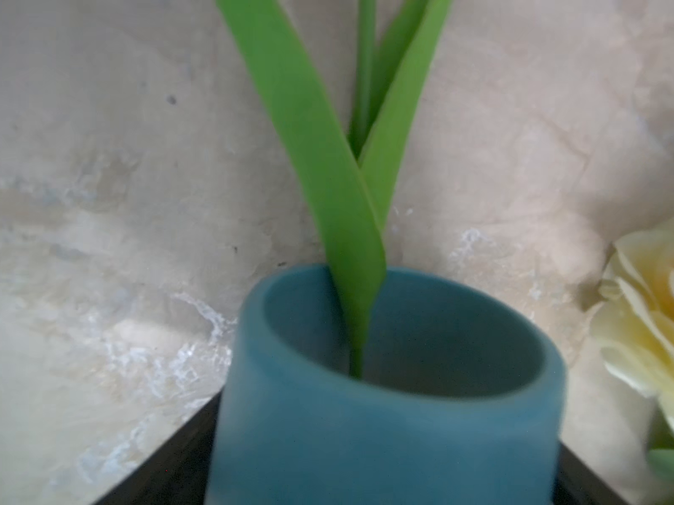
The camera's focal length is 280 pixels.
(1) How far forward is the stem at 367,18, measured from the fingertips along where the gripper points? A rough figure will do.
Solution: 3 centimetres
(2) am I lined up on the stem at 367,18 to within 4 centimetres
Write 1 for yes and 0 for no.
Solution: 0
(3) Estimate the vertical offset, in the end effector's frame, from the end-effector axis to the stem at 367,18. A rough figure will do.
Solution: 11 centimetres up
